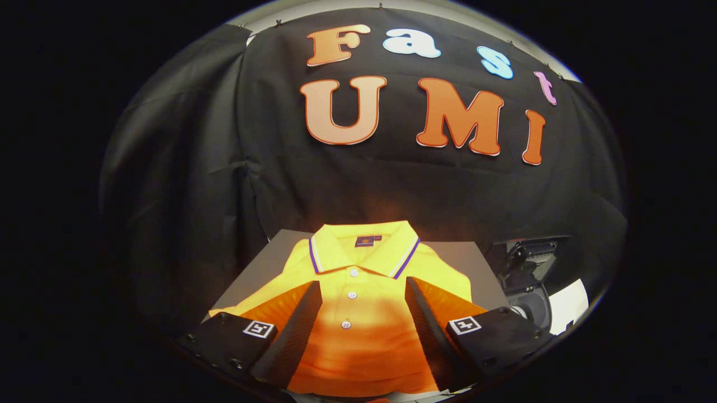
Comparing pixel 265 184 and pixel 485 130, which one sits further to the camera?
pixel 265 184

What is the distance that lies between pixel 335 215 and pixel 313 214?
109mm

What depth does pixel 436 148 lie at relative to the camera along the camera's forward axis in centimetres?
61.4

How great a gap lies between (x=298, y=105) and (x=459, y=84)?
650mm

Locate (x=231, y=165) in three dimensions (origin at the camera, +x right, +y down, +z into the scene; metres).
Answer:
(-0.564, -0.192, 0.598)

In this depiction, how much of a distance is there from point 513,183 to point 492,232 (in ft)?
1.016

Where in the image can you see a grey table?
(263, 263)

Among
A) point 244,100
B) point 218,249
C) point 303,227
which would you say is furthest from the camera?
point 303,227

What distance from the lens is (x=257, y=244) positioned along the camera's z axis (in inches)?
31.94

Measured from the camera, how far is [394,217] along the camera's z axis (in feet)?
2.535

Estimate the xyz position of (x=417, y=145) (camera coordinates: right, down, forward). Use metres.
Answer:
(0.200, -0.251, 0.618)

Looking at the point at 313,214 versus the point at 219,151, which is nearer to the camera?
the point at 219,151

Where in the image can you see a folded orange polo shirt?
(358, 313)

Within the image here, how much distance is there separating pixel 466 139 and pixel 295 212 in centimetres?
83.7

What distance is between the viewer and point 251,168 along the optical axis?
26.81 inches

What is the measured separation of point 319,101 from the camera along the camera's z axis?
56.3 cm

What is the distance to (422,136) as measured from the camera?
59.8 centimetres

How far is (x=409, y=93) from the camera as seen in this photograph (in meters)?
0.523

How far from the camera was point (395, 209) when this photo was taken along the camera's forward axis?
75.2cm
